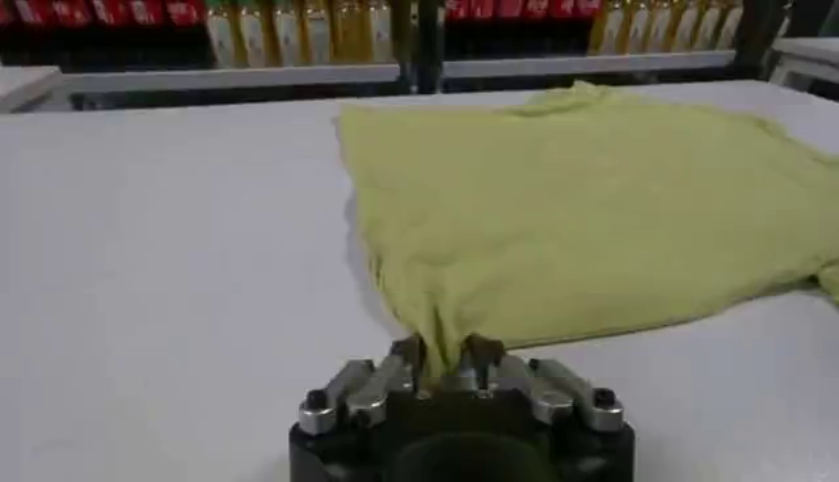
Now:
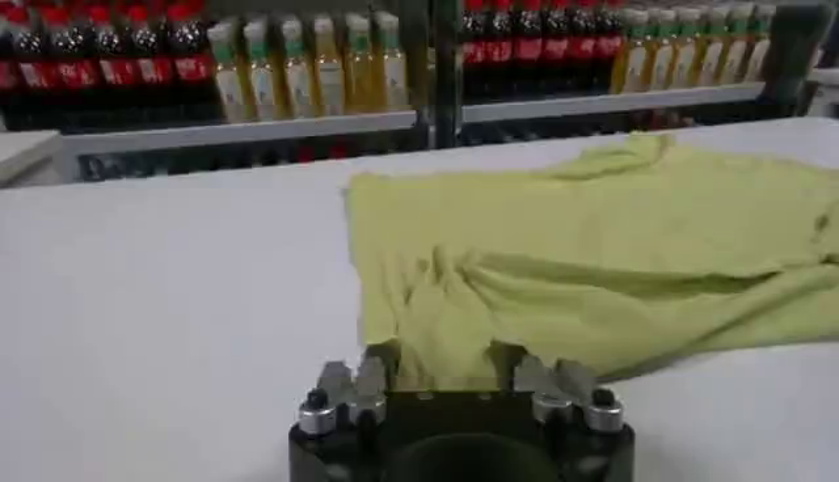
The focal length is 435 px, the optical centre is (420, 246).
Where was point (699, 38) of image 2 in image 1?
[675, 3]
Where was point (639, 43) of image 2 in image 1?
[617, 6]
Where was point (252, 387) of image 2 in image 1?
[241, 252]
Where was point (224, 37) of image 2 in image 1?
out of view
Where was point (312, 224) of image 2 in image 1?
[293, 150]
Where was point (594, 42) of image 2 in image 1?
[573, 3]
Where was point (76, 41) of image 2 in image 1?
out of view
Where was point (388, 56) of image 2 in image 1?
[374, 9]
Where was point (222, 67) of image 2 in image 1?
[212, 12]
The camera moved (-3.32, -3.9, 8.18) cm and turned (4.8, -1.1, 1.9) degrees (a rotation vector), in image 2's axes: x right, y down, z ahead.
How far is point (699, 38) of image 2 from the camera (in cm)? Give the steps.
Match in image 1: (675, 3)
Lens distortion: small
With the camera's turn undone = (675, 3) rotated by (-4.8, 1.1, -1.9) degrees = (668, 38)
Parallax in x = 668 - 699 = -31 px
Pixels from centre = 668 - 420 = 248 px
Depth = (focal length · move right - pixels from centre · move ahead) / parallax = (435 · (-3.32) - 248 · 8.18) / (-31) = (-1444.2 - 2028.64) / (-31) = -3472.84 / (-31) = 112.0 cm
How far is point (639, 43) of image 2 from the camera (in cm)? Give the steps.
Match in image 1: (617, 6)
Lens distortion: small
With the camera's turn undone = (617, 6) rotated by (-4.8, 1.1, -1.9) degrees = (611, 44)
Parallax in x = 611 - 639 = -28 px
Pixels from centre = 611 - 420 = 191 px
Depth = (focal length · move right - pixels from centre · move ahead) / parallax = (435 · (-3.32) - 191 · 8.18) / (-28) = (-1444.2 - 1562.38) / (-28) = -3006.58 / (-28) = 107.4 cm
